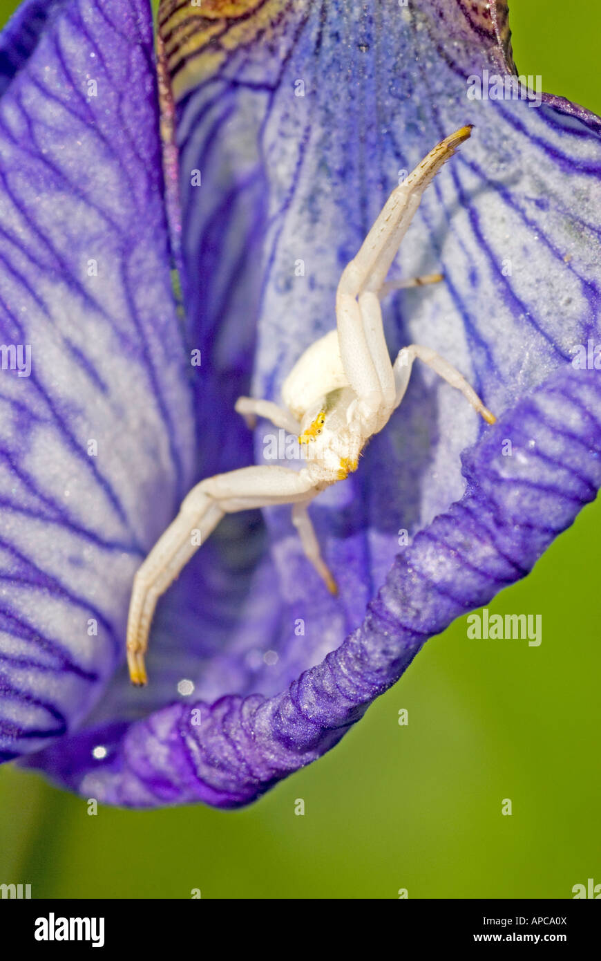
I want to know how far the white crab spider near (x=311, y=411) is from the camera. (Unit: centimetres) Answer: 5.4 centimetres
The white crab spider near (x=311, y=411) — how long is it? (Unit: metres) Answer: 0.021 metres
